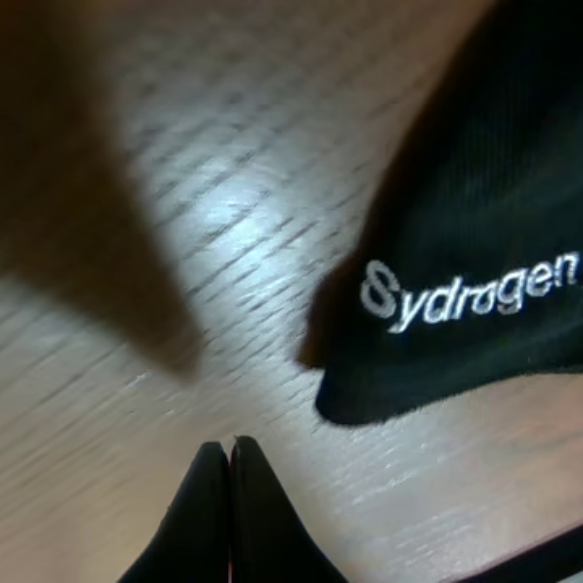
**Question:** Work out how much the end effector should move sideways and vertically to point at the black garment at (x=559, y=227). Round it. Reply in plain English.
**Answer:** 6 cm to the right and 4 cm up.

